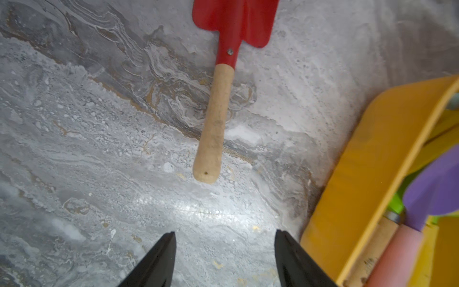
In this wrist-cam shot, is the yellow handle at <208, 160> on the left or the right side of the fingers?
=> Left, that's it.
How much approach distance remains between the fingertips and the pink handle at <392, 270>?
=> About 1.1 in, forward only.
Which way is the pink handle at <392, 270>, left or right of the gripper jaws?
=> Hmm, right.
